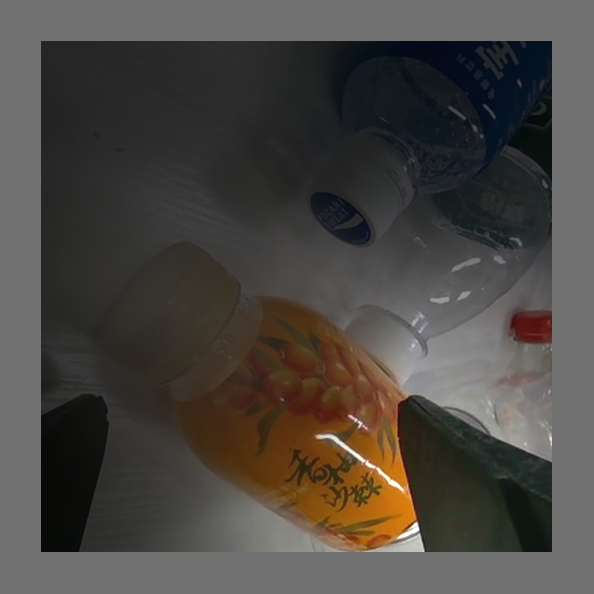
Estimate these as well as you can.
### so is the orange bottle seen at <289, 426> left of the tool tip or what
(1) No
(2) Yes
1

